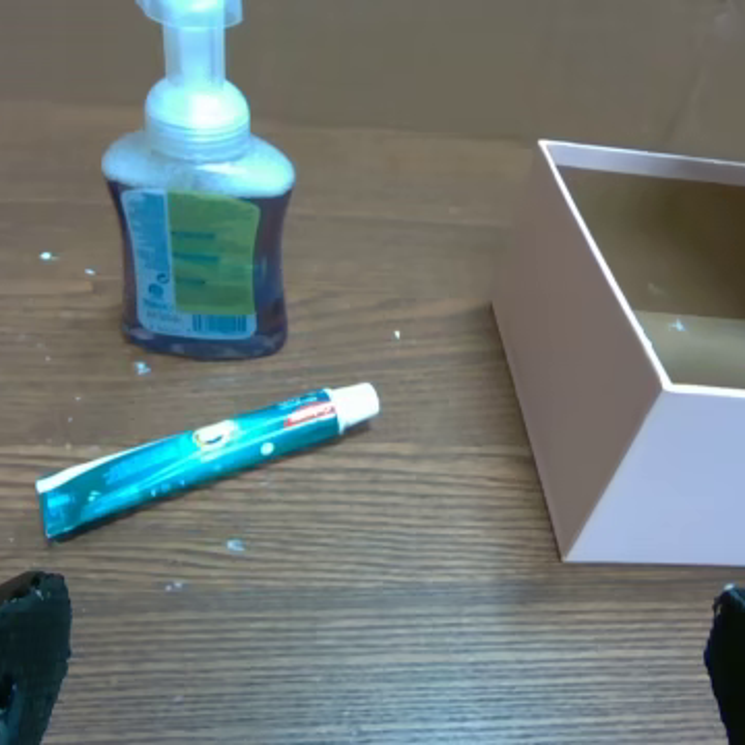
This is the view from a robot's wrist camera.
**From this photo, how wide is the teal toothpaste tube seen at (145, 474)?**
about 2.2 centimetres

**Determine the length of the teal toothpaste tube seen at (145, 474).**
about 14.6 centimetres

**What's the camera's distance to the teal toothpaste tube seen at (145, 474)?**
about 27.0 centimetres

